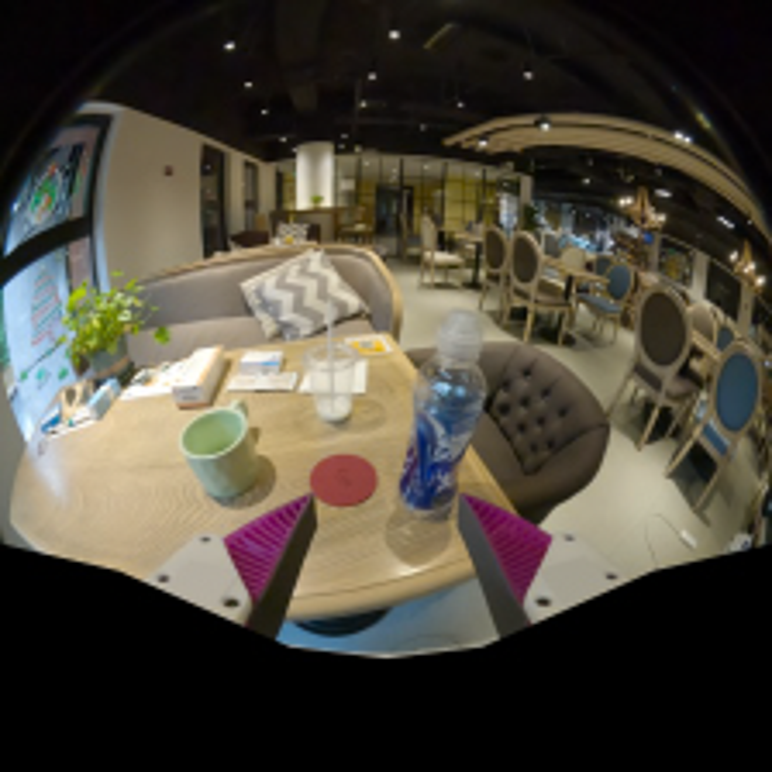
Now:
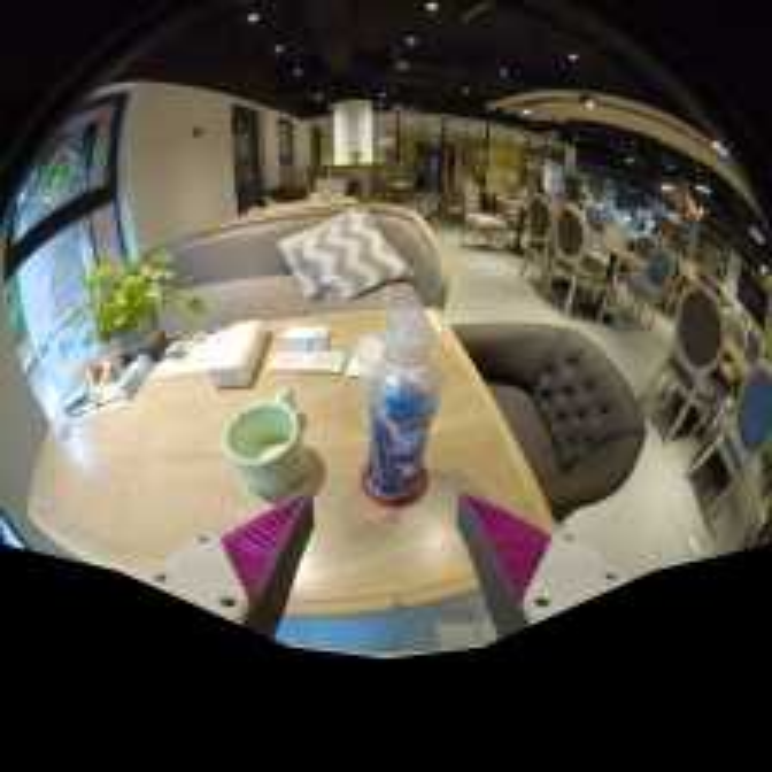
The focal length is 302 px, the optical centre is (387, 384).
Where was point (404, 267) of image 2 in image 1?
[360, 303]
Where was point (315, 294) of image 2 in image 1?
[275, 332]
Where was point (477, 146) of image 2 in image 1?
[434, 185]
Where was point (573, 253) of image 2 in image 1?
[529, 279]
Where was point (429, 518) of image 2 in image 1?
[380, 514]
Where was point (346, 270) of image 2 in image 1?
[304, 308]
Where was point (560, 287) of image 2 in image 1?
[519, 317]
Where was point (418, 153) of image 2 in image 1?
[378, 196]
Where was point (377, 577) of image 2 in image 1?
[329, 573]
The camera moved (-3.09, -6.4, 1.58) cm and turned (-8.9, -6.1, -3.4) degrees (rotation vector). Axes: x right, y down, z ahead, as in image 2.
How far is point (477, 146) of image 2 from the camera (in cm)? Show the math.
Match in image 1: (434, 185)
Lens distortion: too large to triangulate
Depth ~ 448.6 cm
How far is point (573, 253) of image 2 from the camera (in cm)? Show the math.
Match in image 1: (529, 279)
Lens distortion: too large to triangulate
Depth ~ 193.2 cm
